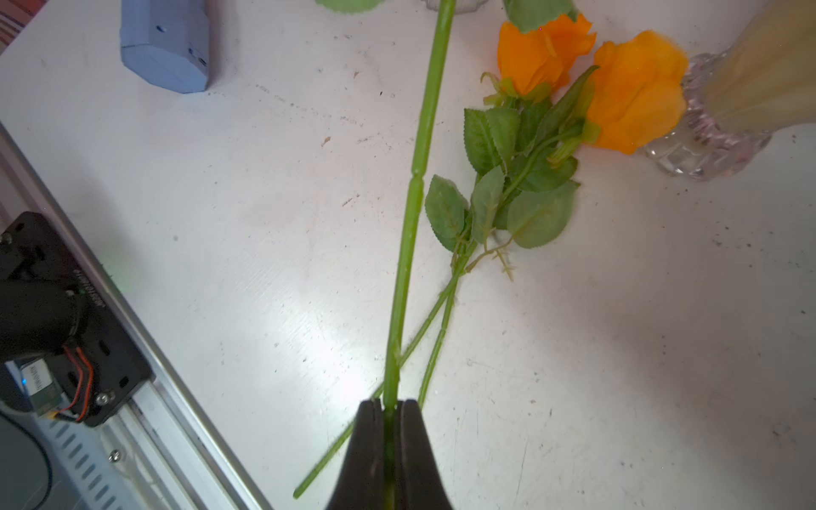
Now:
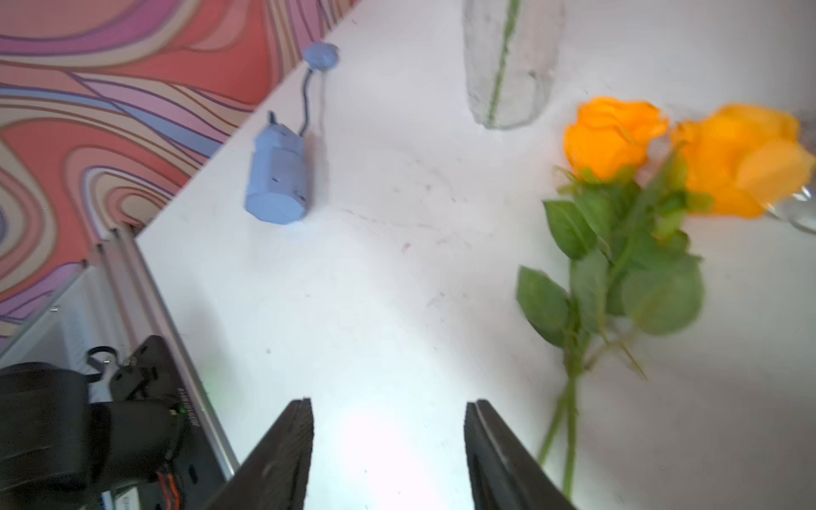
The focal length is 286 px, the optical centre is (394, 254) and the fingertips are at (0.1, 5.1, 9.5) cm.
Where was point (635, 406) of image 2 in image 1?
[497, 300]
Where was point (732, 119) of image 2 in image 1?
[643, 49]
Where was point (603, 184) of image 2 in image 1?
[521, 99]
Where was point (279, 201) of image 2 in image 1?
[169, 60]
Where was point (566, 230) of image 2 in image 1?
[479, 144]
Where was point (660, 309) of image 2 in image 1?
[535, 226]
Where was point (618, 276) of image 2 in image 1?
[511, 193]
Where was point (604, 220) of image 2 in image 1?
[509, 138]
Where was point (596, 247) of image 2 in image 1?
[499, 164]
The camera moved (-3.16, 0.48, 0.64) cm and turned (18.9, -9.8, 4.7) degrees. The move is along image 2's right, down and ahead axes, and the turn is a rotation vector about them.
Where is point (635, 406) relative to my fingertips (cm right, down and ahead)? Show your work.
In image 1: (497, 300)
Lens distortion: small
Without the rotation = (497, 300) rotated by (-18.9, 9.8, -4.7) degrees = (582, 403)
Parallax in x = 582 - 635 = -53 px
Pixels from centre = 582 - 394 = 188 px
Depth = (focal length * move right - pixels from centre * move ahead) / parallax = (286 * (-3.16) - 188 * 0.64) / (-53) = (-903.76 - 120.32) / (-53) = -1024.08 / (-53) = 19.3 cm
Right of the camera: about 16.4 cm
Down from the camera: about 9.5 cm
From the fingertips = (right, down, depth) - fingertips = (16.4, 9.5, 19.3) - (0.1, 5.1, 9.5) = (16.3, 4.4, 9.8) cm
Would the fingertips close on that exact spot? no
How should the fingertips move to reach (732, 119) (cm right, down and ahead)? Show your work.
In image 1: (643, 49)
Lens distortion: small
Without the rotation = (643, 49) rotated by (-18.9, 9.8, -4.7) degrees = (670, 128)
Parallax in x = 670 - 732 = -62 px
Pixels from centre = 670 - 394 = 276 px
Depth = (focal length * move right - pixels from centre * move ahead) / parallax = (286 * (-3.16) - 276 * 0.64) / (-62) = (-903.76 - 176.64) / (-62) = -1080.4 / (-62) = 17.4 cm
Right of the camera: about 20.7 cm
Down from the camera: about -7.7 cm
From the fingertips = (right, down, depth) - fingertips = (20.7, -7.7, 17.4) - (0.1, 5.1, 9.5) = (20.6, -12.8, 7.9) cm
Would the fingertips close on that exact spot? no
